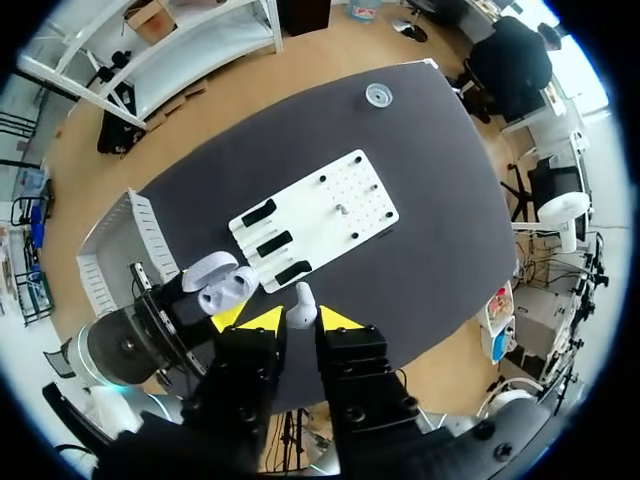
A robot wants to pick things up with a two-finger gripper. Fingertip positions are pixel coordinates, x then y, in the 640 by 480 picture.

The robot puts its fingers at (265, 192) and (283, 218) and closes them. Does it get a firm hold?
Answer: Yes

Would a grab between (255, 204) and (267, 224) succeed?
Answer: Yes

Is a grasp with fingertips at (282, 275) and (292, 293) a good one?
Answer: No

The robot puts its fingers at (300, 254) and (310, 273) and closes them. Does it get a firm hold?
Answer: Yes

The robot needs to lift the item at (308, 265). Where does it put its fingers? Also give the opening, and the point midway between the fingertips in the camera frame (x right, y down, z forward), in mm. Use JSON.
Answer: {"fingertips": [[288, 259], [299, 279]], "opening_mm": 42, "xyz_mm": [-26, 68, 388]}

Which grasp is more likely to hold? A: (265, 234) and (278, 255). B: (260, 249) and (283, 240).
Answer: A

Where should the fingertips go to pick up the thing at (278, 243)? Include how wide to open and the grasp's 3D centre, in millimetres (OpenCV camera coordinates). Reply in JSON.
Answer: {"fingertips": [[270, 233], [282, 252]], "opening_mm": 42, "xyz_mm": [-57, 18, 385]}

